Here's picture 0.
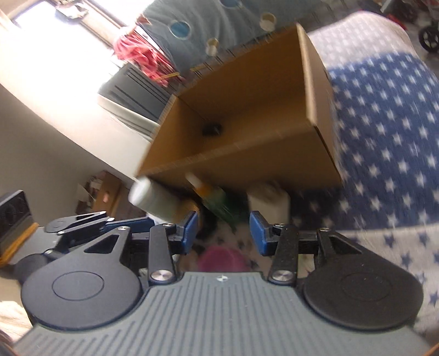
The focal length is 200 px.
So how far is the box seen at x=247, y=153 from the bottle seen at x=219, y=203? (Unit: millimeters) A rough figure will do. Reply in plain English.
Straight-line distance, the box seen at x=247, y=153 to the bottle seen at x=219, y=203: 109 mm.

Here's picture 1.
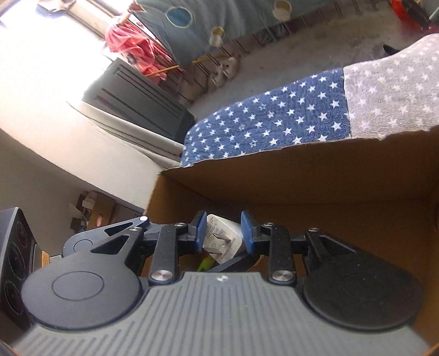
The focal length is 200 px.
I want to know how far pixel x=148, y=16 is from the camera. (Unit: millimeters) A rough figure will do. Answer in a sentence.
The depth of pixel x=148, y=16 is 1295 mm.

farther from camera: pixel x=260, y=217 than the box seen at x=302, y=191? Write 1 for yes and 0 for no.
1

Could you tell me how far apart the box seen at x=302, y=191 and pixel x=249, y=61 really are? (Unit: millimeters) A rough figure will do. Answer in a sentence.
A string stretched from the box seen at x=302, y=191 to pixel x=249, y=61 would measure 1516 mm.

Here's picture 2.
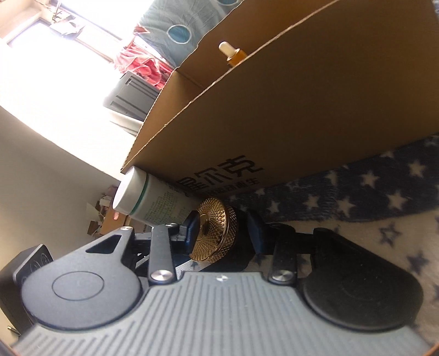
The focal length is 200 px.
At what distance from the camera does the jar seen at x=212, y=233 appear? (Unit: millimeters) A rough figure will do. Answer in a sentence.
Relative to the camera, the jar seen at x=212, y=233 sits at a depth of 132 mm.

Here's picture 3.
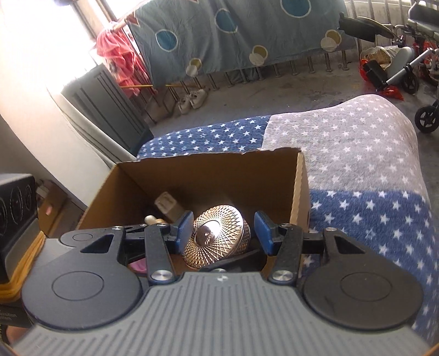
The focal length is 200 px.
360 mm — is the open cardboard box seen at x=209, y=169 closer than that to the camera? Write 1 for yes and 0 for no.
1

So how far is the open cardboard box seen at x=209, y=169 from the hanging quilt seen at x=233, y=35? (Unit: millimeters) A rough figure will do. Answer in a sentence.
The estimated distance from the hanging quilt seen at x=233, y=35 to the open cardboard box seen at x=209, y=169 is 1540 mm.

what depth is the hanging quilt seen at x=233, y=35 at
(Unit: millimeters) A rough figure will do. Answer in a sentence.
The distance from the camera to the hanging quilt seen at x=233, y=35 is 1391 mm.

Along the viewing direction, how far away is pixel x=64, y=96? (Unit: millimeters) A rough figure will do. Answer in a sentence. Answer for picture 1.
The photo places pixel x=64, y=96 at a depth of 863 mm.

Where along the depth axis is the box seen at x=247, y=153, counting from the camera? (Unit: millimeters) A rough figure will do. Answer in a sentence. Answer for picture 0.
In camera coordinates, the box seen at x=247, y=153 has a depth of 209 mm.

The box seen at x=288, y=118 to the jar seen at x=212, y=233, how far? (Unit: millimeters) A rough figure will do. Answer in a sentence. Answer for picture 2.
distance from the box seen at x=288, y=118 to the jar seen at x=212, y=233 is roughly 87 mm

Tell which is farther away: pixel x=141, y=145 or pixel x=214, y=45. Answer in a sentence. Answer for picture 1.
Looking at pixel x=141, y=145 and pixel x=214, y=45, the one further back is pixel x=214, y=45.

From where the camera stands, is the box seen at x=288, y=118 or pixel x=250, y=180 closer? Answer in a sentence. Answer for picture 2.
Of pixel x=250, y=180 and the box seen at x=288, y=118, the one nearer the lens is the box seen at x=288, y=118.

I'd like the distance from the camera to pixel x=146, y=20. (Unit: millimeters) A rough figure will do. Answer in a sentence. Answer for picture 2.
Pixel x=146, y=20 has a depth from the camera of 1482 mm.

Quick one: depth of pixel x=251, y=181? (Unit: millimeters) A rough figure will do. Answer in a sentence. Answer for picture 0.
Looking through the camera, pixel x=251, y=181 is about 266 mm away.

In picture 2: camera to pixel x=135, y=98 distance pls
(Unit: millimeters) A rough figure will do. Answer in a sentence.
The photo places pixel x=135, y=98 at a depth of 1330 mm.

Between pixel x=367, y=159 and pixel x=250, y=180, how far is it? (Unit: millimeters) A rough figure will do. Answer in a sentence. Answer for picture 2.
The distance of pixel x=250, y=180 from pixel x=367, y=159 is about 106 mm.

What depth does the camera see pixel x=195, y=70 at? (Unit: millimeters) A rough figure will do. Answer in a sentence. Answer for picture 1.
Pixel x=195, y=70 appears at a camera distance of 1760 mm.

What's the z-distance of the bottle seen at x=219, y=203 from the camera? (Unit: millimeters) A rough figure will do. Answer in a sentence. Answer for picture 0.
Measured from the camera, the bottle seen at x=219, y=203 is 293 mm away.

